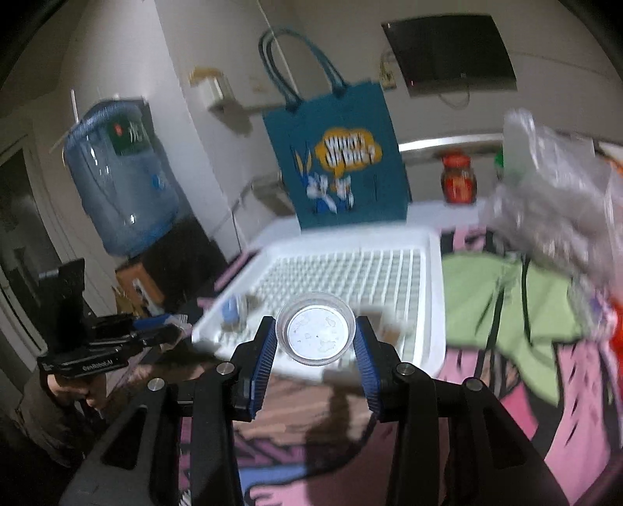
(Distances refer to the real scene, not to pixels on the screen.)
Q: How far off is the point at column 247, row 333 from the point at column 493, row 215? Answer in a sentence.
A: It comes to 41.2 centimetres.
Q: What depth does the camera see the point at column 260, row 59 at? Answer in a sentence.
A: Its depth is about 69.1 centimetres.
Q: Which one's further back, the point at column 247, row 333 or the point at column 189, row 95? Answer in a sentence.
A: It's the point at column 189, row 95.
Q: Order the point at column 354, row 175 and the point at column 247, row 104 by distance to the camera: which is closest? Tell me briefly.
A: The point at column 354, row 175.
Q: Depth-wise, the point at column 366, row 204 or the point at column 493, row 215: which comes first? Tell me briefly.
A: Should be the point at column 493, row 215.
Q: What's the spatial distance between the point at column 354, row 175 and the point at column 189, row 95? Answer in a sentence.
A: I get 48.3 centimetres.
